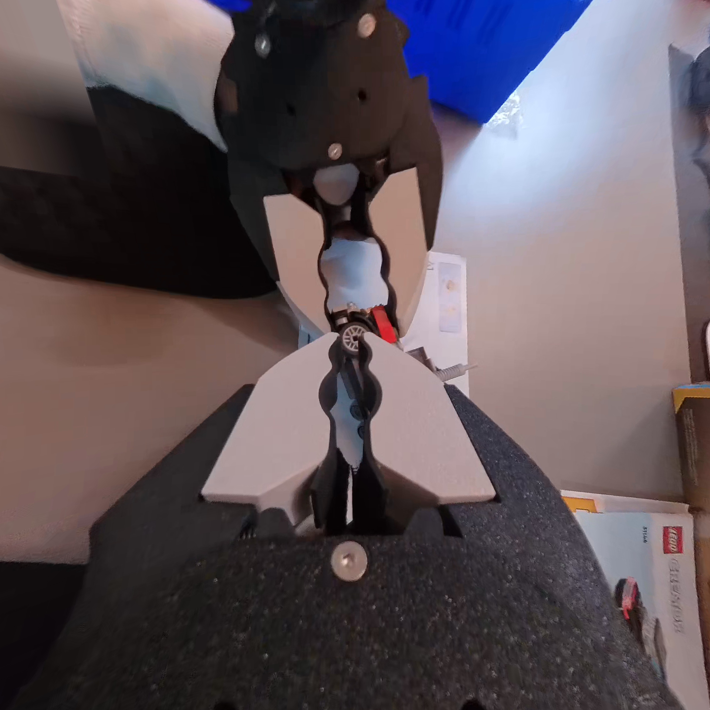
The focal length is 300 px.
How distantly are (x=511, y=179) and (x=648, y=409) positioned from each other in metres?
0.23

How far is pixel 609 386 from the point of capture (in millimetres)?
252

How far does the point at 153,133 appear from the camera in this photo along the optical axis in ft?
0.60

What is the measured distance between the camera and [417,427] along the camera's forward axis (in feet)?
0.27

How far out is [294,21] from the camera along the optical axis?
0.11m

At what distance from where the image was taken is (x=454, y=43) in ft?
0.69

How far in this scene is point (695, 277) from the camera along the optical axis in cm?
29.7

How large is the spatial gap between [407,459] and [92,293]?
0.691 ft

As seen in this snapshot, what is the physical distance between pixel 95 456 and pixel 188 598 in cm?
17.0

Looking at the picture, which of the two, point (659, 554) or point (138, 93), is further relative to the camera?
point (659, 554)

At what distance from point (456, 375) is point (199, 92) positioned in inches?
7.98

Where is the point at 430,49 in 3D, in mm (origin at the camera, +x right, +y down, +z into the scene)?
(56, -225, 219)

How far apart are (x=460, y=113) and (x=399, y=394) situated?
0.29 meters

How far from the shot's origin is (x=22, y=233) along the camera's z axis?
0.528 ft

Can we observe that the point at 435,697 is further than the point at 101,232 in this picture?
No

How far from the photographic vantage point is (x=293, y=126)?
126 mm

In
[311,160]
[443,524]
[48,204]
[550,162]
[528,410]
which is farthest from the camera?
[550,162]

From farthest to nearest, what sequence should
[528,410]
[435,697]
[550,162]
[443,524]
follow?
[550,162] > [528,410] > [443,524] > [435,697]

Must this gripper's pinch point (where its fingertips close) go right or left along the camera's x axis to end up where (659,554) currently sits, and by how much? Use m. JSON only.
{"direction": "right", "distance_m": 0.238}

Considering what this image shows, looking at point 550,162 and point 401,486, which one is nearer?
point 401,486

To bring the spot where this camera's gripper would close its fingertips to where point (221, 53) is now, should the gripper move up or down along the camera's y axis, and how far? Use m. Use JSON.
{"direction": "up", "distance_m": 0.137}

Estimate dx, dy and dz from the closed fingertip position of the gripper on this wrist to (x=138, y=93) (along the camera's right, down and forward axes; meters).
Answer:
(-0.127, -0.148, 0.033)

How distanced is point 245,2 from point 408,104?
0.18 meters

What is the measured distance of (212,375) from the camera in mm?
186

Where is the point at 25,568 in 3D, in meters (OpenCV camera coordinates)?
(-0.162, 0.105, 0.147)

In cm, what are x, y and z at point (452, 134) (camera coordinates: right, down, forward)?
(8.5, -19.2, 25.9)

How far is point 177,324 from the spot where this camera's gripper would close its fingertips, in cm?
11.8
